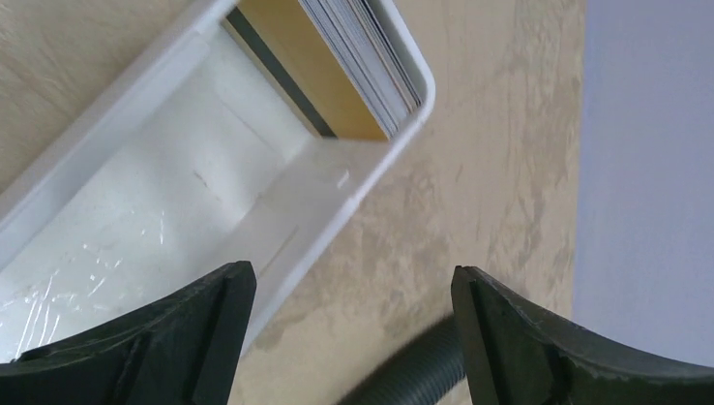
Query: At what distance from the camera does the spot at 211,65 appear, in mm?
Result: 189 millimetres.
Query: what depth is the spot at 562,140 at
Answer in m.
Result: 0.405 metres.
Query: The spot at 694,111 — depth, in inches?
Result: 13.0 inches.
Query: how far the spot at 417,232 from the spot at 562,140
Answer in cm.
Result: 20.1 centimetres.
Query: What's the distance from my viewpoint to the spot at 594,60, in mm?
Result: 375 millimetres.
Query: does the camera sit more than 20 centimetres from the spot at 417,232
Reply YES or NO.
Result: YES.
